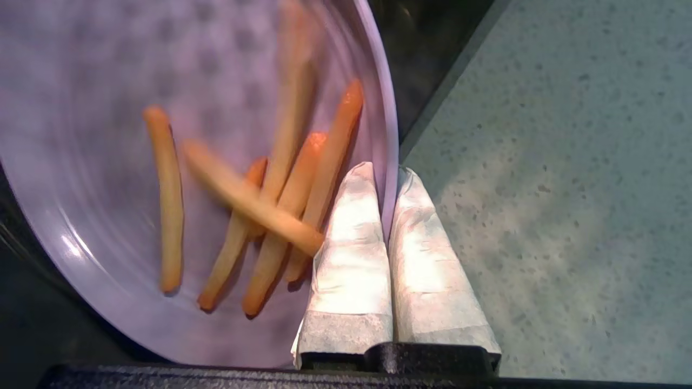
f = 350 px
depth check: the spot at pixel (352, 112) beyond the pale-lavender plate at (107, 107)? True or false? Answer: false
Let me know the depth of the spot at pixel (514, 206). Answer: around 16.5 centimetres
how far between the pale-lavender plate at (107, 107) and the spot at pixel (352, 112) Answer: around 13.5 centimetres
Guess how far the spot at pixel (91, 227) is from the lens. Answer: around 18.8 centimetres
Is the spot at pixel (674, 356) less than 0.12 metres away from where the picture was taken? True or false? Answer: false
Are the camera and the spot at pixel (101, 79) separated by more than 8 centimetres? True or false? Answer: true
